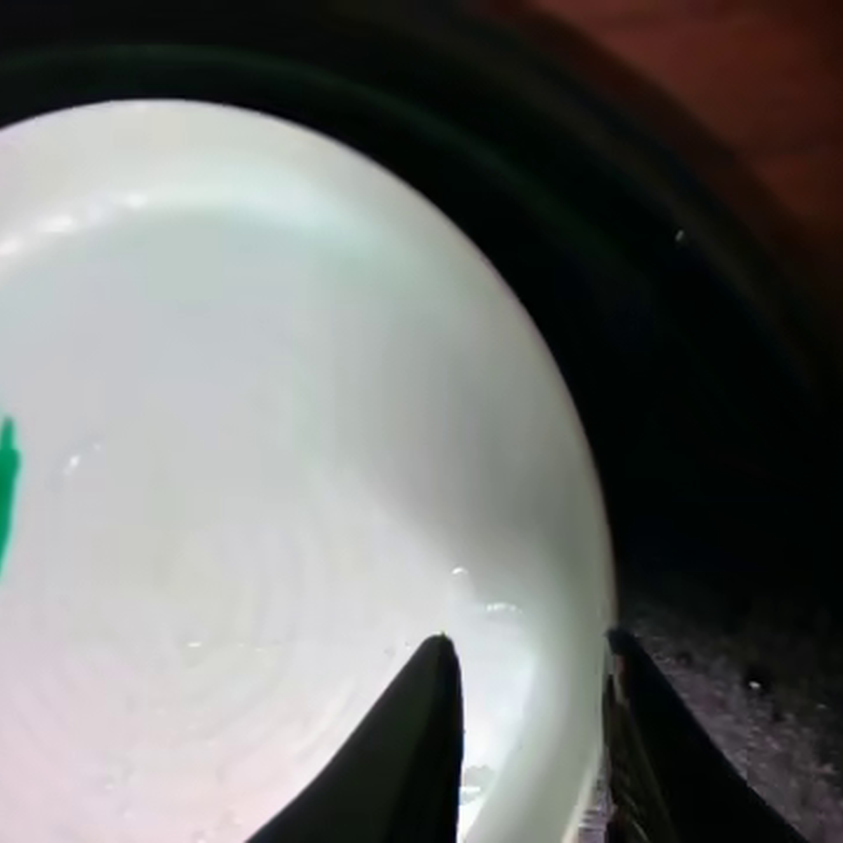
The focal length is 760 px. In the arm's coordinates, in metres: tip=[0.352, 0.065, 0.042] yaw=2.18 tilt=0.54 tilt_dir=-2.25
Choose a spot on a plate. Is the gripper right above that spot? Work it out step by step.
Plate: pixel (181, 455)
Spot straight below the gripper: (556, 632)
Offset right in the picture ≈ -0.073 m
Offset up in the picture ≈ 0.032 m
Picture right, in the arm's axes = (cos(yaw), sin(yaw)) = (cos(2.18), sin(2.18)) = (-0.572, 0.820)
Picture up, in the arm's axes = (-sin(yaw), cos(yaw)) = (-0.820, -0.572)
Move = offset right × picture right + offset up × picture up = -0.073 × (-0.572, 0.820) + 0.032 × (-0.820, -0.572) = (0.016, -0.078) m
New position = tip + move = (0.352, 0.065) + (0.016, -0.078) = (0.368, -0.013) m
Length of the move = √(0.016² + (-0.078)²) = 0.080 m
Lined up (within 0.02 m)? 0.080 ≥ 0.02, so no
